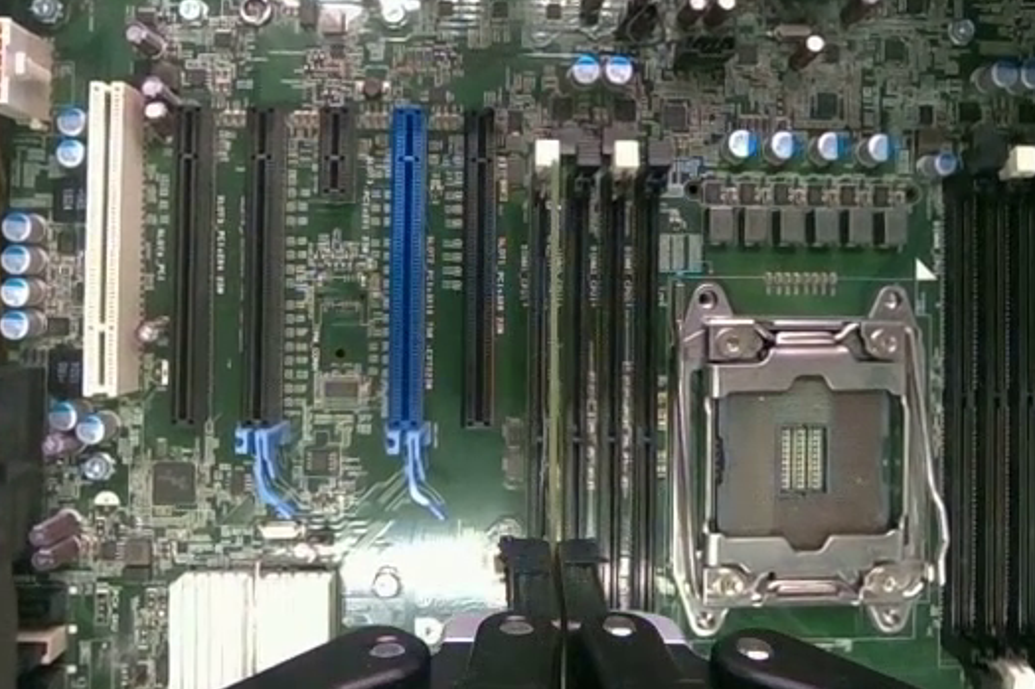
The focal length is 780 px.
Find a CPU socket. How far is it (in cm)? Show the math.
Pixel: (802, 464)
Endpoints: (805, 318), (811, 602)
Span in the image = √((811 − 805)² + (602 − 318)²) = 284 px
Real span ≈ 8.3 cm
Depth = focal length × real span ÷ span in the image = 780 × 8.3 ÷ 284 = 22.8 cm
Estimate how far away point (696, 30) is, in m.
0.231
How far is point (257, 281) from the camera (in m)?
0.223
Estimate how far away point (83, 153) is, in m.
0.216
